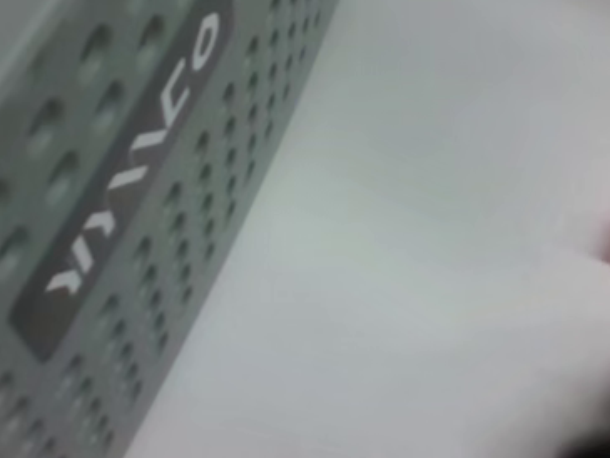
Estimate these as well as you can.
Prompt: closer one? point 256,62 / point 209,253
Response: point 256,62

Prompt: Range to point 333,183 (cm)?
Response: 25

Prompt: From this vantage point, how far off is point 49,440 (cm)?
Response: 15

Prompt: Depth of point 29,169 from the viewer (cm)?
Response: 10

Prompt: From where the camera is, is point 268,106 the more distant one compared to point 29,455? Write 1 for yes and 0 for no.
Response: 1

